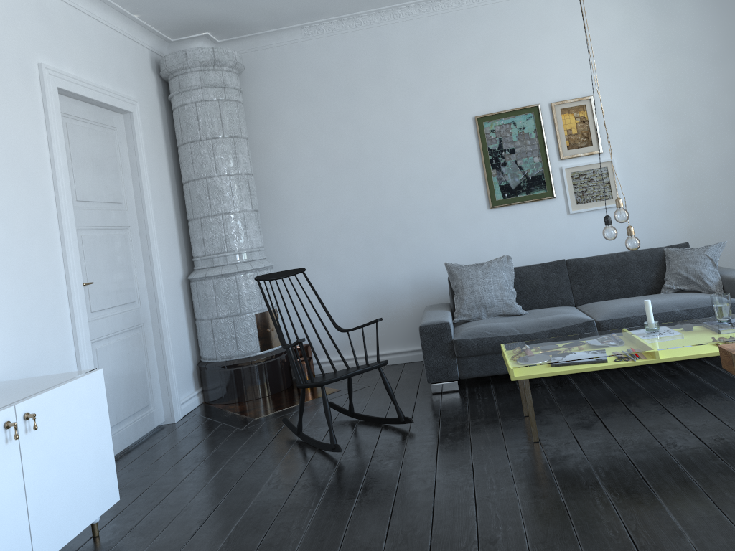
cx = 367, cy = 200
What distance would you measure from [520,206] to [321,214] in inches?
68.7

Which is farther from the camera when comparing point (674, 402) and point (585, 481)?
point (674, 402)

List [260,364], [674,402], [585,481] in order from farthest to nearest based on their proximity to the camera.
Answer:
[260,364] → [674,402] → [585,481]

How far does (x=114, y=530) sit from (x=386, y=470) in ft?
4.21

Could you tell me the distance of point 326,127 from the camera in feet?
18.7

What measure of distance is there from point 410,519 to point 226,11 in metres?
4.00

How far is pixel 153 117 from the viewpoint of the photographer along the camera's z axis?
520cm

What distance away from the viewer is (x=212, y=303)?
5086mm

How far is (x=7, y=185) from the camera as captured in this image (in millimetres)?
3351

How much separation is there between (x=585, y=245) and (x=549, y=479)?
2.97 meters

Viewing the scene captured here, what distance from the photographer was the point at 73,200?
13.2ft

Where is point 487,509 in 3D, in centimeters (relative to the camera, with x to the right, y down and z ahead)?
(48, 124, 252)

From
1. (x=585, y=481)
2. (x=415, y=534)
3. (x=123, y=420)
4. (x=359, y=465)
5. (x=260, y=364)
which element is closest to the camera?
(x=415, y=534)

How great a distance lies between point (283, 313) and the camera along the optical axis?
5691 mm

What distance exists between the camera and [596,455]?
2892mm

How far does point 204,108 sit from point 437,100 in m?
2.00

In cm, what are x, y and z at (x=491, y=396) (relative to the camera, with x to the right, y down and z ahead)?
(80, 127, 409)

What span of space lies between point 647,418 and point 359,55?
3.74m

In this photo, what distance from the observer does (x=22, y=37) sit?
12.1 feet

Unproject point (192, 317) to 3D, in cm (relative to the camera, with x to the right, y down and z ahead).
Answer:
(-147, 99, 532)

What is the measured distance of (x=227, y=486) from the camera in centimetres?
322

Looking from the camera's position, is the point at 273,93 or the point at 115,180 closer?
the point at 115,180
